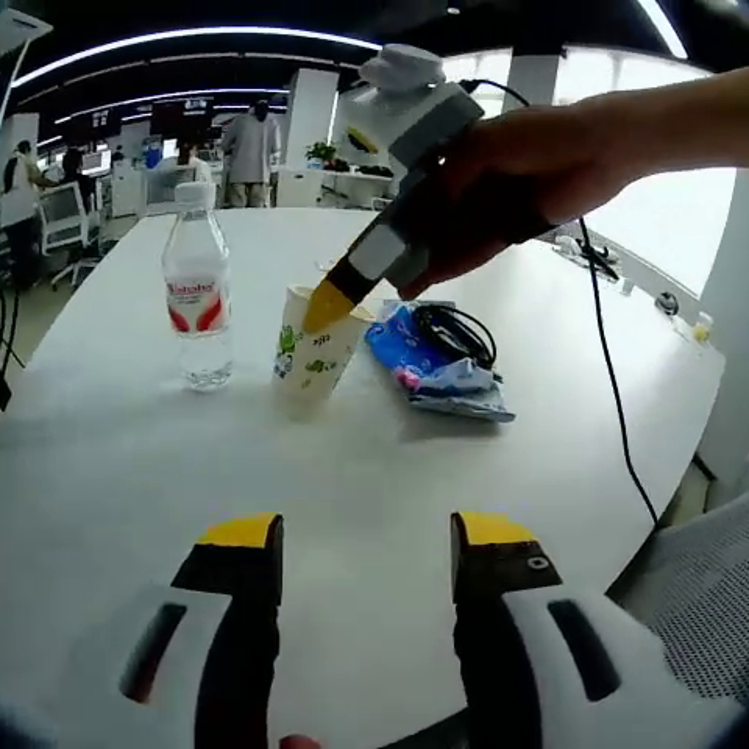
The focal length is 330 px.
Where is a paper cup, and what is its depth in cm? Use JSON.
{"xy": [311, 362], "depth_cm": 24.6}
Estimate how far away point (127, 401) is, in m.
0.243
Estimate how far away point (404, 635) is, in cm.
14.3
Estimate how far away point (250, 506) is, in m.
0.197
